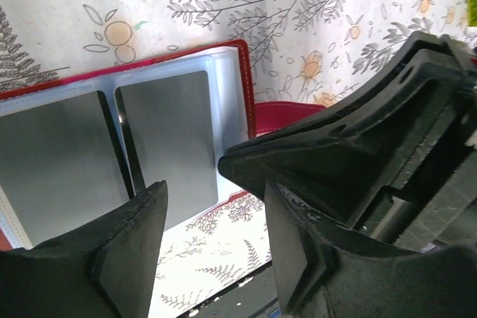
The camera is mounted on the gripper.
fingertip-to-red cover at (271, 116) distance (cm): 7.5
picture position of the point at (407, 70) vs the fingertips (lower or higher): higher
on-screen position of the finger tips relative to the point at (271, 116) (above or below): below
